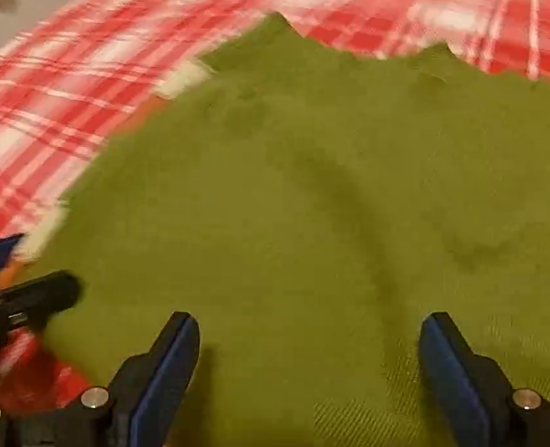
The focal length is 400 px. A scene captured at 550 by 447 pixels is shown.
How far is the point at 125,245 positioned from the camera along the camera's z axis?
17.0 cm

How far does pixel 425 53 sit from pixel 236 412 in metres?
0.248

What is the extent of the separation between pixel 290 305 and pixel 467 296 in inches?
2.68

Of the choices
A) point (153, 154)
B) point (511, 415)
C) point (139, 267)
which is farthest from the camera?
point (153, 154)

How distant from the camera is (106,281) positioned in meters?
0.162

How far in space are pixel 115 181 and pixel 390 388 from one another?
16.1cm

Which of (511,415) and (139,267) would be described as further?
(139,267)

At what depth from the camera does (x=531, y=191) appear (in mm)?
164

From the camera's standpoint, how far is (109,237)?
0.175 meters

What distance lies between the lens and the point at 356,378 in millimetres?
121

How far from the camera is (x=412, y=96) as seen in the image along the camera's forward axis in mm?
224

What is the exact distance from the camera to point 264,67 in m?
0.252

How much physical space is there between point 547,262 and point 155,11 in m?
0.483

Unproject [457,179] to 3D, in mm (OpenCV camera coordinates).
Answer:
(89, -22, 178)

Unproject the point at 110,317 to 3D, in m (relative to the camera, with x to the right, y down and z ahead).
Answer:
(-0.069, 0.039, 0.152)

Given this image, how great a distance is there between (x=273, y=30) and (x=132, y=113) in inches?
4.71

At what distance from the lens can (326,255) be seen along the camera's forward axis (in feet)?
0.504

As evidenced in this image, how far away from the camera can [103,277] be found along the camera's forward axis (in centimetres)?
16.4

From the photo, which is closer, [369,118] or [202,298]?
[202,298]

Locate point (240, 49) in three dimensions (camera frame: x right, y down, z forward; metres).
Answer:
(-0.025, -0.121, 0.255)

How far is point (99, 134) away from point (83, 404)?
0.229 metres

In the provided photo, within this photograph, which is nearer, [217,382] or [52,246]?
[217,382]

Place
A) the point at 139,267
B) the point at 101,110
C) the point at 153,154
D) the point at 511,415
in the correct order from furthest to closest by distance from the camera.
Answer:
the point at 101,110 → the point at 153,154 → the point at 139,267 → the point at 511,415
